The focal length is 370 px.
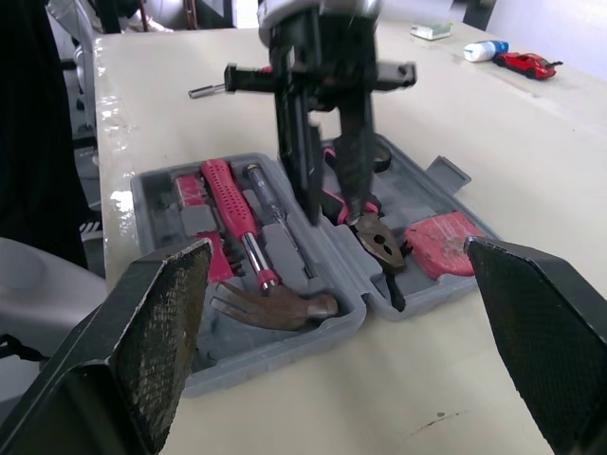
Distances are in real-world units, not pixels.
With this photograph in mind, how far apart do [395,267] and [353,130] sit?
4.06 inches

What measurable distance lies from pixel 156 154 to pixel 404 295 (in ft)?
0.910

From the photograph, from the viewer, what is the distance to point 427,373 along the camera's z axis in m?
0.215

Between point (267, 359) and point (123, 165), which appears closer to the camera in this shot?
point (267, 359)

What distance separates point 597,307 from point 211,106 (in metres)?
0.456

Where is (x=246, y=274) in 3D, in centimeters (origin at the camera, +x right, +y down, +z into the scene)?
(-3.9, 3.2, 25.1)

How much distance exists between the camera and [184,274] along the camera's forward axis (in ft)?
0.268

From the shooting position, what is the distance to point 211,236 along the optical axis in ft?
0.877

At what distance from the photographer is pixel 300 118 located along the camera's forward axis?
0.637 ft

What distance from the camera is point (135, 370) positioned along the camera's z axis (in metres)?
0.060

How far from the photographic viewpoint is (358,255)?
0.262m

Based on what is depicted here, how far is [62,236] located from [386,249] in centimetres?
82.3

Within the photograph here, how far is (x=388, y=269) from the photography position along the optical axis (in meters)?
0.259

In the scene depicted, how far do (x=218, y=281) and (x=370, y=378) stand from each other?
4.40 inches

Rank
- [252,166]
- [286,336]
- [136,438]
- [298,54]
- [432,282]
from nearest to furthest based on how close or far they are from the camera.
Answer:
[136,438] < [298,54] < [286,336] < [432,282] < [252,166]

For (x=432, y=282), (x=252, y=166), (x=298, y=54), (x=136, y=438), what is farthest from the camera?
(x=252, y=166)

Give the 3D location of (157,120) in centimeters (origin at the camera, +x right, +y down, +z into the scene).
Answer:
(-16.8, -12.4, 42.7)

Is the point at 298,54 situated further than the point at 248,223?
No

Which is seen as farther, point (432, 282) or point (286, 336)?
point (432, 282)

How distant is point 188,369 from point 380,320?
0.573 feet

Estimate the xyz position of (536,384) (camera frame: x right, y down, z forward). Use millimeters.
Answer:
(46, 31, 72)

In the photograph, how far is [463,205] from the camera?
300 mm

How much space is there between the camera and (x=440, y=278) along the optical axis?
9.95 inches
